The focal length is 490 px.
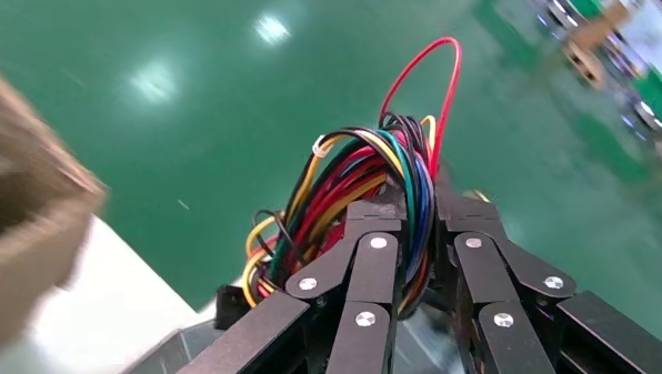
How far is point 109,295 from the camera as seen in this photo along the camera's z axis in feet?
2.05

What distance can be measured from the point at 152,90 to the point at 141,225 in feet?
1.60

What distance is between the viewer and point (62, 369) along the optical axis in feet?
1.84

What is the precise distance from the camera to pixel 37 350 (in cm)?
55.7

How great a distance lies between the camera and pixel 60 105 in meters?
1.44

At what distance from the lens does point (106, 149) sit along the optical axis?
4.718 feet

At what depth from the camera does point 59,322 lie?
58.2 centimetres

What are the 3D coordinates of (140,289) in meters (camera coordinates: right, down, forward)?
(-0.239, 0.130, 0.649)

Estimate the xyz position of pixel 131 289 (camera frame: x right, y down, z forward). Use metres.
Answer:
(-0.248, 0.128, 0.643)

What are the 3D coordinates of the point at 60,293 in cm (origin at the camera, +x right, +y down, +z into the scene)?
(-31.0, 12.3, 59.9)

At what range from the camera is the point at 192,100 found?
1686 mm

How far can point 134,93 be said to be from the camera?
5.190 feet

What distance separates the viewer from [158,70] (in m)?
1.68
